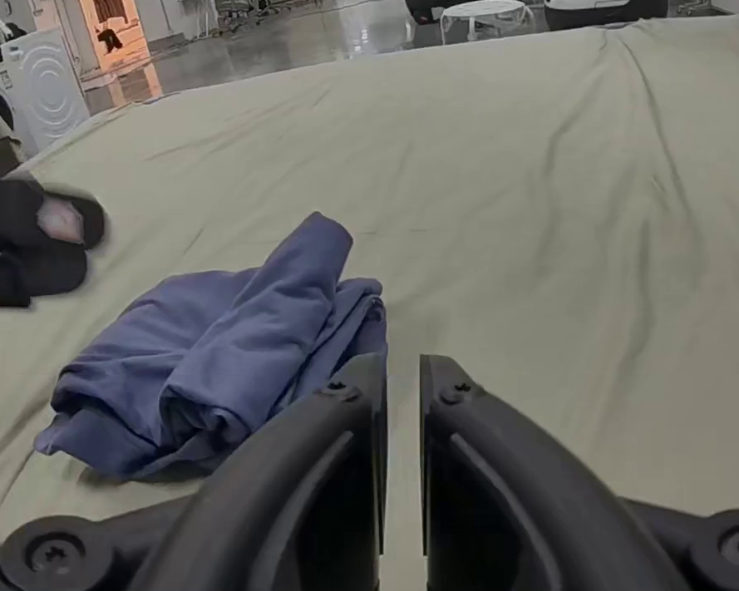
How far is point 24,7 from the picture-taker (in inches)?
202.67

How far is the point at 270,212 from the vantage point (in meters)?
0.518

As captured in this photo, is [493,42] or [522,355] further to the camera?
[493,42]

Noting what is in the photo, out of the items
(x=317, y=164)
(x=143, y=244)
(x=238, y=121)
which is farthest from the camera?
(x=238, y=121)

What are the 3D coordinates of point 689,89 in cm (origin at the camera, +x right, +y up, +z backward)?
(46.9, 27.1, -53.5)

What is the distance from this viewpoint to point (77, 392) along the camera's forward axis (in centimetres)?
27.1

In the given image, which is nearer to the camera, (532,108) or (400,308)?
(400,308)

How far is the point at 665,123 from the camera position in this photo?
47.7cm

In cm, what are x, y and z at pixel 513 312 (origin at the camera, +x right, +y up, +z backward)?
(10.1, -1.5, -33.1)

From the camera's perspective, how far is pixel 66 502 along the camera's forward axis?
0.273m

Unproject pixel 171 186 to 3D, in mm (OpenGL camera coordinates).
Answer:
(-291, 146, -643)

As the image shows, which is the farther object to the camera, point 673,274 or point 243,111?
point 243,111

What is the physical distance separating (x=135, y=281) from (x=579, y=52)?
0.857m

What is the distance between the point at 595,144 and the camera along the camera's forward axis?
1.573ft

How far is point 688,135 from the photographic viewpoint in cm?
44.6

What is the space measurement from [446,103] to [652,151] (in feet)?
1.116

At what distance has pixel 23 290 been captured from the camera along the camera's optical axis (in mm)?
204

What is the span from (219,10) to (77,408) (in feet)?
25.734

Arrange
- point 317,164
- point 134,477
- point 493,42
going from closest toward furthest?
1. point 134,477
2. point 317,164
3. point 493,42

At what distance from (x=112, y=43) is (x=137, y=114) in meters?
7.399

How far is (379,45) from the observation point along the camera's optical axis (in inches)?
131.57

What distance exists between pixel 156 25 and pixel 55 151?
6.936 metres

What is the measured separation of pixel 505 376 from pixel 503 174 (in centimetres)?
26.5
